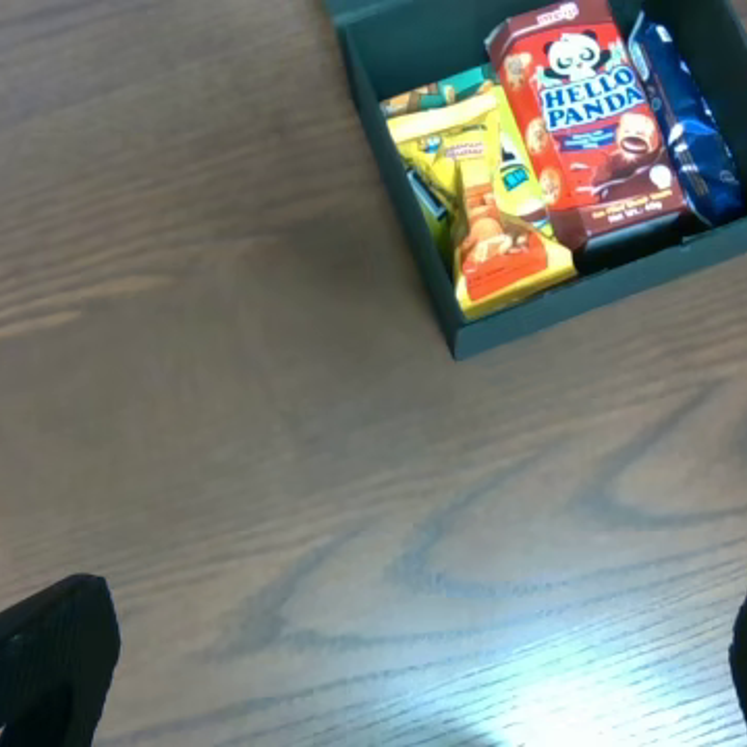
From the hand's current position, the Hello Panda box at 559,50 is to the right.
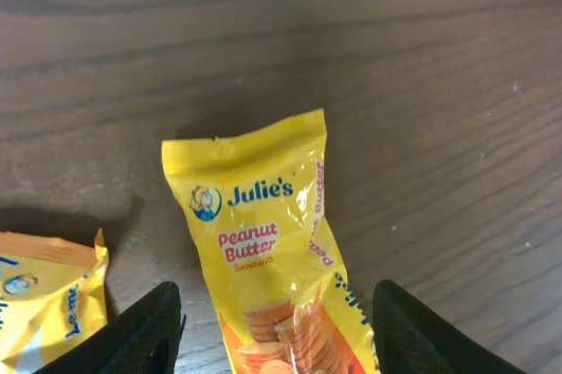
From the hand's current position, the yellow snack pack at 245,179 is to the left.
